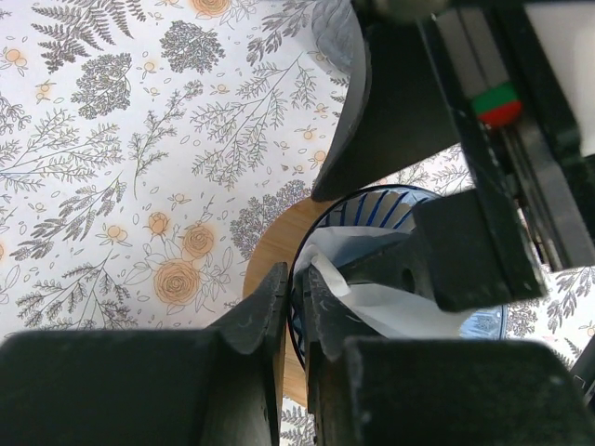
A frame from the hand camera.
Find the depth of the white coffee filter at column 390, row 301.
Depth: 13.9 cm.
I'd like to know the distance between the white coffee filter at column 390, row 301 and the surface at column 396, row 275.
They're about 2.7 cm apart.
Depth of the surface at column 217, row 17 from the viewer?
I'd estimate 36.9 cm.
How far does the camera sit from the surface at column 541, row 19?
6.9 cm.
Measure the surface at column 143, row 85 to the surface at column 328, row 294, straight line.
Close to 32.6 cm.
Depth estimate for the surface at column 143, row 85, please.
Around 34.6 cm.
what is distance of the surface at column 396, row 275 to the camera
Maybe 11.6 cm.
